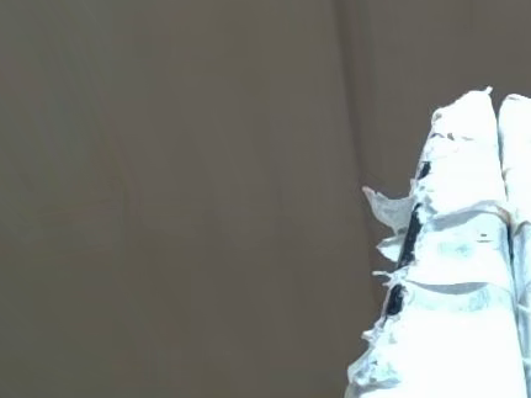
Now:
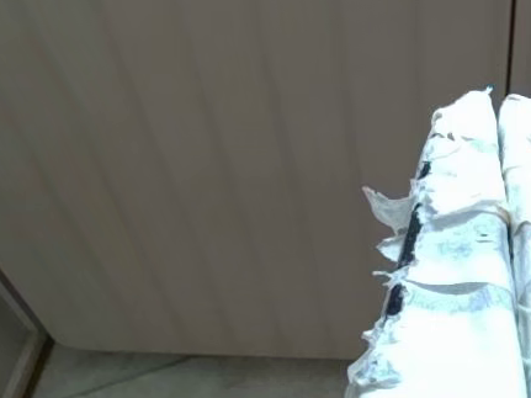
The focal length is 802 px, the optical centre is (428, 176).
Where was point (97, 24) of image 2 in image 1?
out of view
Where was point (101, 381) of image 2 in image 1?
out of view
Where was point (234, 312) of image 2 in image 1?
[120, 396]
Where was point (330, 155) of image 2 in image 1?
[190, 231]
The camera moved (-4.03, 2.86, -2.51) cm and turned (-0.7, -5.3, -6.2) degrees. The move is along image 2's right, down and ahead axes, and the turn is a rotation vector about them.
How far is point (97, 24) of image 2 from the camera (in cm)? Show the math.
In image 1: out of view, so can't triangulate
Depth by eye ~ 46.8 cm
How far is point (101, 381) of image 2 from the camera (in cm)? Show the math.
In image 1: out of view, so can't triangulate
Depth by eye ~ 82.9 cm
